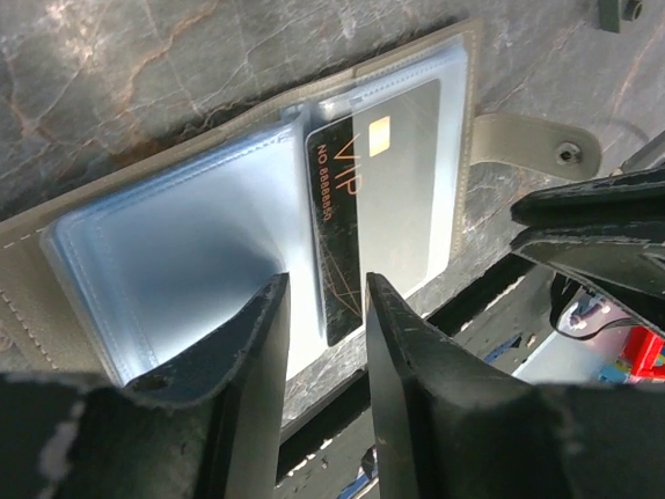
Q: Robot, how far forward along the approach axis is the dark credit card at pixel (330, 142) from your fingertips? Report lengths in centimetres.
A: 2.5 centimetres
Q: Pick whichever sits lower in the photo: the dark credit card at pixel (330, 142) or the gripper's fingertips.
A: the gripper's fingertips
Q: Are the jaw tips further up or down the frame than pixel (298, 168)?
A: down
